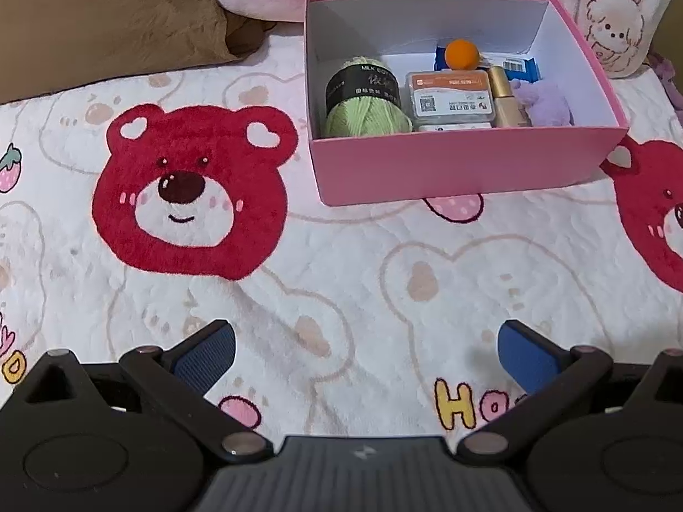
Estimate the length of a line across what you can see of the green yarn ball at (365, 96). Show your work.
True span ≈ 6.8 cm
Opposite edges: (325, 99), (399, 95)
Span in pixels = √((399 − 325)² + (99 − 95)²) = 74 px
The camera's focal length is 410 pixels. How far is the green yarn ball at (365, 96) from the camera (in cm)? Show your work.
Depth = focal length × true span ÷ span in pixels = 410 × 6.8 ÷ 74 = 37.7 cm
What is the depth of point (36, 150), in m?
0.40
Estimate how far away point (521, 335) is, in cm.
12.3
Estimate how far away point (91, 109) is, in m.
0.43
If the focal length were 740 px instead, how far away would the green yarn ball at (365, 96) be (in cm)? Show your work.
Depth = focal length × true span ÷ span in pixels = 740 × 6.8 ÷ 74 = 68.0 cm
